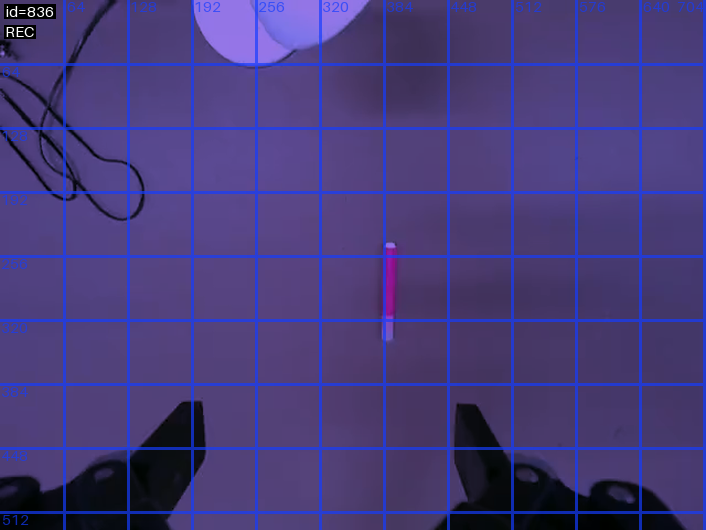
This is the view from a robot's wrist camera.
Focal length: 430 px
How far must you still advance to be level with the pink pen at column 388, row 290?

413mm

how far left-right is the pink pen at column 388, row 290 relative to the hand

46mm right

